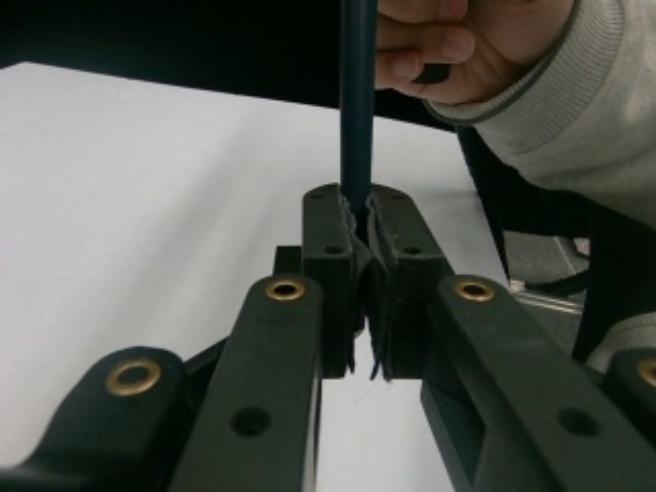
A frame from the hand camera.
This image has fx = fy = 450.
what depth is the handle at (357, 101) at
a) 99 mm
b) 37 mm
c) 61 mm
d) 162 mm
a
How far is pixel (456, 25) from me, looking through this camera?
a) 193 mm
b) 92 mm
a
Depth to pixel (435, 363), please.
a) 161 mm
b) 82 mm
b
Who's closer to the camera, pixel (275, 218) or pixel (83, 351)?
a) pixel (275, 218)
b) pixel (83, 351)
b
